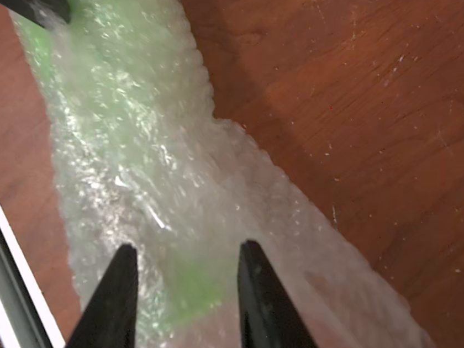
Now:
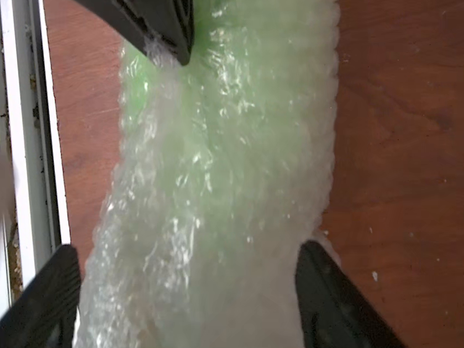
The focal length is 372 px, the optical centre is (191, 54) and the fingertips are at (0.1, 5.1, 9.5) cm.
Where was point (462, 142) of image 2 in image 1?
[276, 39]
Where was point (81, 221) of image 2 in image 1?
[31, 236]
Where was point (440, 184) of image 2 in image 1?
[275, 72]
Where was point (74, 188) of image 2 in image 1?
[15, 213]
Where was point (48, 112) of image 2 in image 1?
out of view
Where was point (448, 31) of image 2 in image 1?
out of view
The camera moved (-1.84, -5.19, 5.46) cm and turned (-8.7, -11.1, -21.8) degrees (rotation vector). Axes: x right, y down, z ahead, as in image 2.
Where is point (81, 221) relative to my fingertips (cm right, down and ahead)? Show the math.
Same point in image 1: (31, 236)
Lens distortion: small
With the camera's turn undone = (31, 236) rotated by (8.7, 11.1, 21.8) degrees = (76, 111)
Disparity in y = 111 - 221 = -110 px
Pixels from centre = 111 - 54 = 57 px
Depth = (focal length × move down - pixels from centre × move ahead) / disparity = (372 × (-5.19) - 57 × 5.46) / (-110) = (-1930.68 - 311.22) / (-110) = -2241.9 / (-110) = 20.4 cm
Right of the camera ≈ -6.0 cm
Down from the camera ≈ 8.6 cm
Offset = (right, down, depth) - fingertips = (-6.0, 8.6, 20.4) - (0.1, 5.1, 9.5) = (-6.1, 3.5, 10.9) cm
Between the fingers? no
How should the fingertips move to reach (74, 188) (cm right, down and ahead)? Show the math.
Same point in image 1: (15, 213)
Lens distortion: small
With the camera's turn undone = (15, 213) rotated by (8.7, 11.1, 21.8) degrees = (70, 87)
Disparity in y = 87 - 188 = -101 px
Pixels from centre = 87 - 54 = 33 px
Depth = (focal length × move down - pixels from centre × move ahead) / disparity = (372 × (-5.19) - 33 × 5.46) / (-101) = (-1930.68 - 180.18) / (-101) = -2110.86 / (-101) = 20.9 cm
Right of the camera ≈ -6.6 cm
Down from the camera ≈ 7.0 cm
Offset = (right, down, depth) - fingertips = (-6.6, 7.0, 20.9) - (0.1, 5.1, 9.5) = (-6.7, 1.9, 11.4) cm
Between the fingers? no
